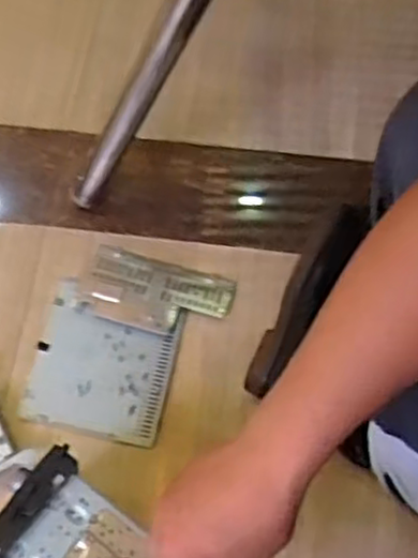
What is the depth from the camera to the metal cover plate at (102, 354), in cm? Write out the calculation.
Opposite edges: (124, 301), (89, 434)
Real span across the line of sight ≈ 16.2 cm
Span in the image = √((124 − 89)² + (434 − 301)²) = 138 px
Focal length ≈ 770 px
Depth = focal length × real span ÷ span in the image = 770 × 16.2 ÷ 138 = 90.4 cm
